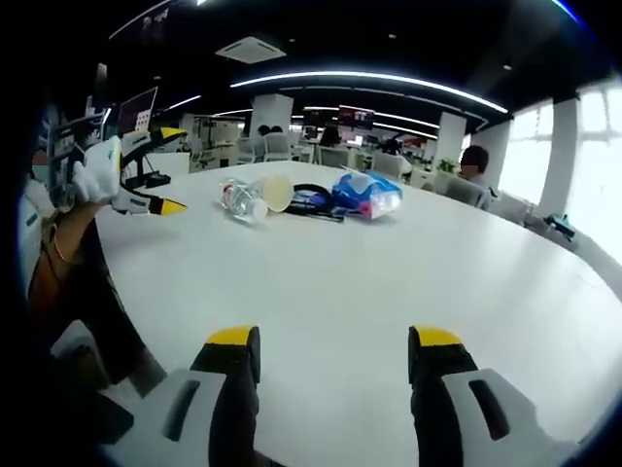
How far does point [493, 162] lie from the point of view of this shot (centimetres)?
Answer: 360.4
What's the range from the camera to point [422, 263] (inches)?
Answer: 11.9
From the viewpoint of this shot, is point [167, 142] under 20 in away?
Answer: yes
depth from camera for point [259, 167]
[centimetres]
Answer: 92.6
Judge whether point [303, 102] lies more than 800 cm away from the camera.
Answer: no
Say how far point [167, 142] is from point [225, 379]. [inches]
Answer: 14.3
